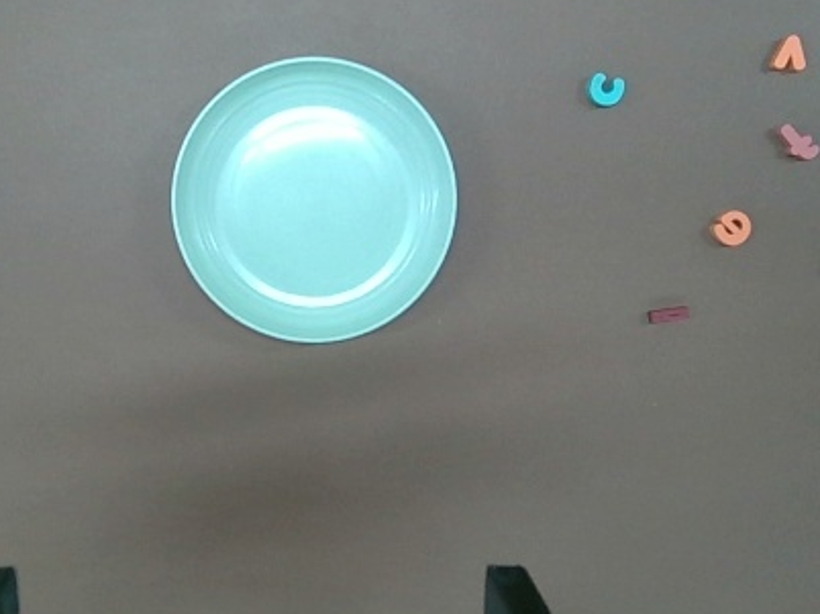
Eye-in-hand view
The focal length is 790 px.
Prompt: Compute the left/right, up/down and forward/back components of the move to the green plate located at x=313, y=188, in the hand frame.
Response: 1.6 centimetres right / 9.5 centimetres up / 41.0 centimetres forward

